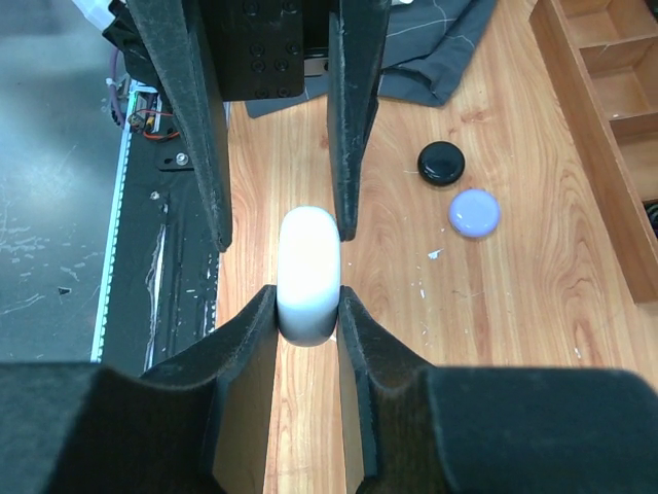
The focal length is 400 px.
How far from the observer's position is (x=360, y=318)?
110 mm

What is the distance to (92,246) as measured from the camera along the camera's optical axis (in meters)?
0.443

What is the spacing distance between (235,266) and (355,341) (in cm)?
34.6

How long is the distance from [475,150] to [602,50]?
15.9 centimetres

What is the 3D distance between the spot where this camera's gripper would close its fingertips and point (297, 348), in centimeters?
26.2

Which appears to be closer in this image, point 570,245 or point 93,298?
point 570,245

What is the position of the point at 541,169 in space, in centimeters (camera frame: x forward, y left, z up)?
(42.4, -23.0, 8.0)

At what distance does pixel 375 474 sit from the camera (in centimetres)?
6.4

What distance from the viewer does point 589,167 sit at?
41.0 centimetres

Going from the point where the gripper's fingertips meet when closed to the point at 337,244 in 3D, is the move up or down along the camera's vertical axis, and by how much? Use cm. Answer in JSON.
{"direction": "up", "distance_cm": 1.9}

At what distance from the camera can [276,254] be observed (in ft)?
1.392

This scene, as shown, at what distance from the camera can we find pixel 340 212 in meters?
0.143

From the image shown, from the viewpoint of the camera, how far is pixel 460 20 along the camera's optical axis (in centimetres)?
46.4

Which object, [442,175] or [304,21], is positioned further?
[442,175]

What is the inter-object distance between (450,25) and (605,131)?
205 millimetres

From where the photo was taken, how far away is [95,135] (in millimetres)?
481

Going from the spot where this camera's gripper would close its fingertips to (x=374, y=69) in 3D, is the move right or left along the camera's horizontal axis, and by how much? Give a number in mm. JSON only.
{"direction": "right", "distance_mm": 22}

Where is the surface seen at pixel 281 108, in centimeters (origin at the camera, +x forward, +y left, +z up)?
(47.0, 5.3, 15.9)

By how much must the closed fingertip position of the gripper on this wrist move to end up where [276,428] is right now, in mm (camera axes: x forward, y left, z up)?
(229, 41, -155)

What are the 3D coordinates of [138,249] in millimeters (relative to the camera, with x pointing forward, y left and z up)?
(436, 205, -6)

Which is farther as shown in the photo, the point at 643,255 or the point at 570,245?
the point at 570,245

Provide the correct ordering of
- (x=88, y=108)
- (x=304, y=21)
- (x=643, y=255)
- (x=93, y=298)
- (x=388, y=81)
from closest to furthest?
1. (x=304, y=21)
2. (x=643, y=255)
3. (x=93, y=298)
4. (x=388, y=81)
5. (x=88, y=108)

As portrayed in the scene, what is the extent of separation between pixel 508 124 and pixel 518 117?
0.56 inches

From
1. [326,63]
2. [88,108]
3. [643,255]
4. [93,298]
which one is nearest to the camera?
[326,63]

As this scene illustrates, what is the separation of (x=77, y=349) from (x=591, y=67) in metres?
0.627

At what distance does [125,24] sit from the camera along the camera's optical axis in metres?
0.331

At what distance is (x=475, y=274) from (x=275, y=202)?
0.732 ft
